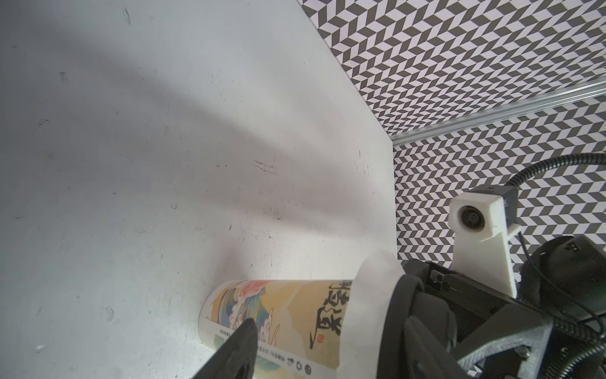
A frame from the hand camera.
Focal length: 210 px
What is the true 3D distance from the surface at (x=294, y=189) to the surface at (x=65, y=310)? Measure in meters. 0.239 m
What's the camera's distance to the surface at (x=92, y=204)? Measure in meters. 0.141 m
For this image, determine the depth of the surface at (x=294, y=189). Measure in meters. 0.319 m
